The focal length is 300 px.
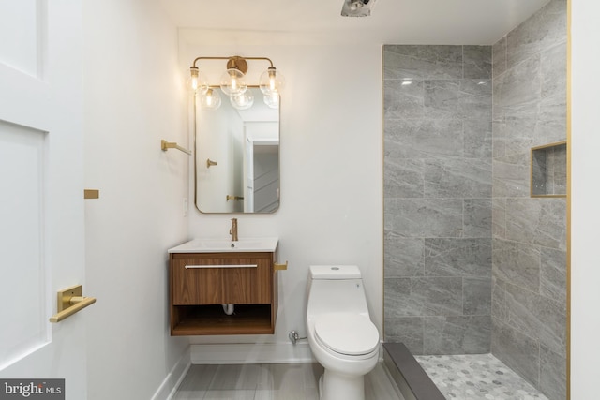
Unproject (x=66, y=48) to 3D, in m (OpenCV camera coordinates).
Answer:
(-0.60, -0.39, 0.76)

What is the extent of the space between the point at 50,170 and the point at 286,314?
196 centimetres

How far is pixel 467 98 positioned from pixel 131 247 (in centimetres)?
254

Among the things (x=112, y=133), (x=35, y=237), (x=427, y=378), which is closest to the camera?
(x=35, y=237)

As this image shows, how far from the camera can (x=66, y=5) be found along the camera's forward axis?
756 mm

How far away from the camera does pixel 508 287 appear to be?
216cm

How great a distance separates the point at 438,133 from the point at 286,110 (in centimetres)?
121

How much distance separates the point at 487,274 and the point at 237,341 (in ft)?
6.64

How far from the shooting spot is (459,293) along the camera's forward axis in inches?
92.3

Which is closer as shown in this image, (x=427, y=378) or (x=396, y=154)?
(x=427, y=378)

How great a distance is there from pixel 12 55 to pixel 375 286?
233cm

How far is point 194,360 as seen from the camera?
2.29 m

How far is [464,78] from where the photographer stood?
2.34m

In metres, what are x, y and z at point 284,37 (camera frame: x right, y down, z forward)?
(-0.12, -1.22, 2.23)

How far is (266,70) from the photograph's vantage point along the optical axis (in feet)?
7.55

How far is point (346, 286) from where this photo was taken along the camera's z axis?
2.11m

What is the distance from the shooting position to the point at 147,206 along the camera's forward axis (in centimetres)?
163

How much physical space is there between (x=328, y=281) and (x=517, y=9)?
2173mm

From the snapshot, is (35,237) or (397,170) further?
(397,170)

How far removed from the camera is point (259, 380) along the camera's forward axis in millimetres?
2062

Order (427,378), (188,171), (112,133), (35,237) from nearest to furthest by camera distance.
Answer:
(35,237) < (112,133) < (427,378) < (188,171)

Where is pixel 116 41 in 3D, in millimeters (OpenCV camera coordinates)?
(-826, -714, 1339)

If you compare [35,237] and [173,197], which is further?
[173,197]
